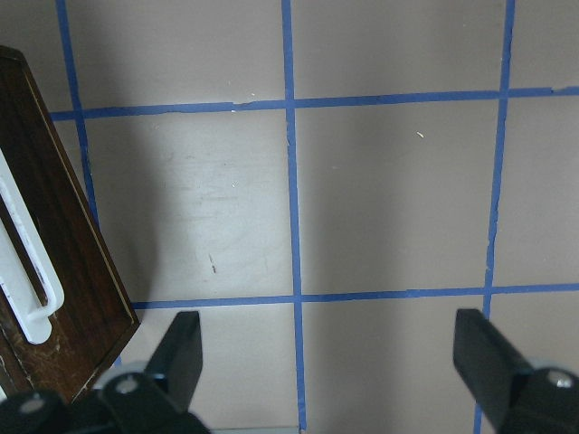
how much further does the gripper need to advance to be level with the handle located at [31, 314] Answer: 6.7 in
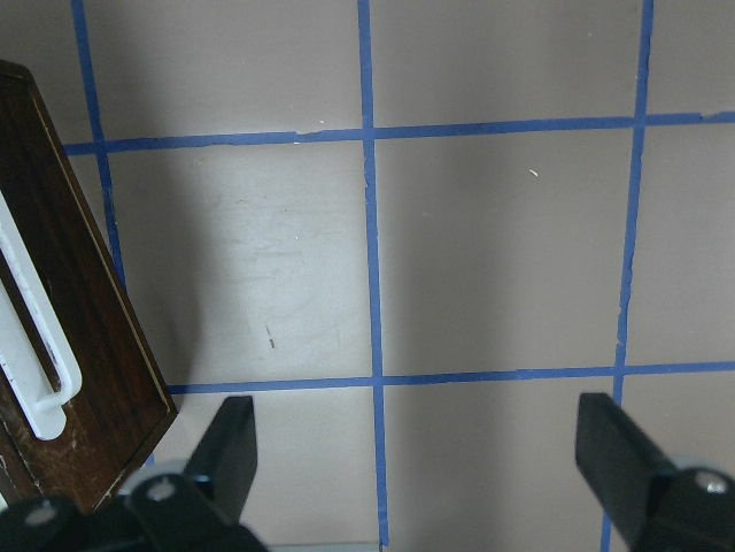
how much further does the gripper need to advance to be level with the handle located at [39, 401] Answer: 6.7 in
